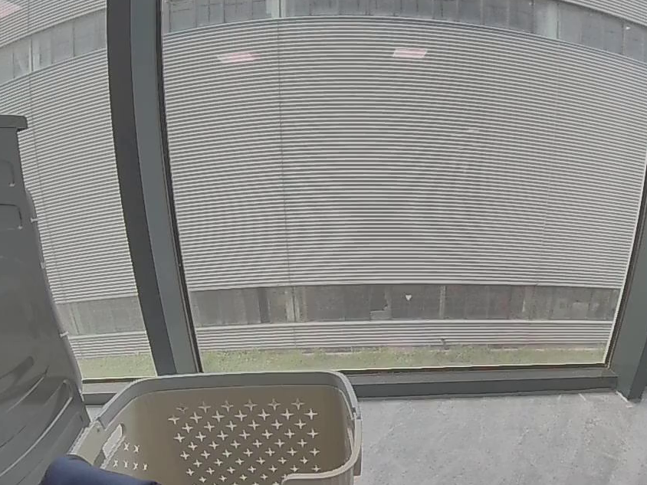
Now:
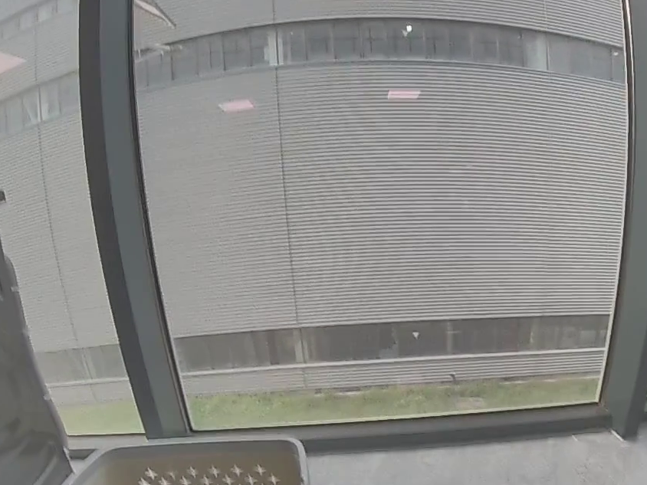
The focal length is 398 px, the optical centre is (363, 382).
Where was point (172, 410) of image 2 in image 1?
[186, 358]
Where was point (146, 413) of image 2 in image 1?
[160, 359]
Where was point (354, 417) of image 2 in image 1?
[369, 366]
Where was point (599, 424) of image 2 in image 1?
[605, 385]
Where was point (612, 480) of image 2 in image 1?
[619, 437]
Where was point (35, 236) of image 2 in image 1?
[46, 172]
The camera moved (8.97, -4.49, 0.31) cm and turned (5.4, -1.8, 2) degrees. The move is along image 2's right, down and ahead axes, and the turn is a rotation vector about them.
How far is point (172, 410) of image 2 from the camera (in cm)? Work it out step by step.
Same point in image 1: (186, 358)
Lens distortion: too large to triangulate
Estimated depth ≈ 115.9 cm
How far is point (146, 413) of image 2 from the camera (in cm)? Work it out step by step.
Same point in image 1: (160, 359)
Lens distortion: too large to triangulate
Estimated depth ≈ 106.8 cm
